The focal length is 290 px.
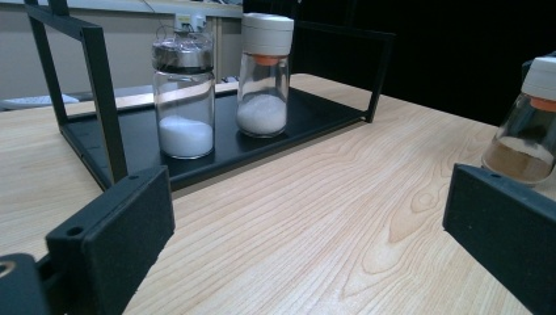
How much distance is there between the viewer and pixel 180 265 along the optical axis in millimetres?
221

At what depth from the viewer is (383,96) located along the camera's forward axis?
739mm

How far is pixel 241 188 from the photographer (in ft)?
1.058

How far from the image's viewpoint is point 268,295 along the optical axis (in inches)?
8.06

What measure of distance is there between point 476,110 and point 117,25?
1.684m

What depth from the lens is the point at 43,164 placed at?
0.329 m

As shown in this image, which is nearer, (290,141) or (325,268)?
(325,268)

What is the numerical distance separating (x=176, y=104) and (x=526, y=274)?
0.314 meters

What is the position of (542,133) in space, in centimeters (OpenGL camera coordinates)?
(32.0, 3.0, -34.3)

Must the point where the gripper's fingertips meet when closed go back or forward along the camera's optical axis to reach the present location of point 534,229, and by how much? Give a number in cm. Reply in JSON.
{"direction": "back", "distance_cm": 4.8}

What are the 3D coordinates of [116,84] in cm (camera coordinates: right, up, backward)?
(-91.9, 41.6, -160.4)

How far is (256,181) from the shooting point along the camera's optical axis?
33.8cm

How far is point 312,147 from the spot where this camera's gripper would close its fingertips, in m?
0.322

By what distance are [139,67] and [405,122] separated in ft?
5.190

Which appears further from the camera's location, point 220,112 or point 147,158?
point 220,112

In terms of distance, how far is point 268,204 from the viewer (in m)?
0.302

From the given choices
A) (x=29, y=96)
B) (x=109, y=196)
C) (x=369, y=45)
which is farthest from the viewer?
(x=29, y=96)

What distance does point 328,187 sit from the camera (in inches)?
13.41

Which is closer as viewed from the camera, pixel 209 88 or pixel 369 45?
pixel 209 88

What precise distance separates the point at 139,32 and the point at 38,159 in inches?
59.06

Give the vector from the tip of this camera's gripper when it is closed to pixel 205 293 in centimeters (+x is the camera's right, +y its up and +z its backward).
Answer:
(-6.2, -8.9, -8.9)

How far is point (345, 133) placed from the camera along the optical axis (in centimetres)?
49.5

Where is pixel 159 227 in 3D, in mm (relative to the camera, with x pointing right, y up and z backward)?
(-36, -21, -85)

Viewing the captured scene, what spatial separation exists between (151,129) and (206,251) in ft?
0.820

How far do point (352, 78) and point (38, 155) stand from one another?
3.498 ft

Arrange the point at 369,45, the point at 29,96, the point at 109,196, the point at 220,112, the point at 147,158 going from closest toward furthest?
the point at 109,196 < the point at 147,158 < the point at 220,112 < the point at 369,45 < the point at 29,96

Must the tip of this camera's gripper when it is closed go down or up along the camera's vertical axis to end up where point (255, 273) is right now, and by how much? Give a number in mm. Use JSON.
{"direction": "down", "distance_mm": 82}
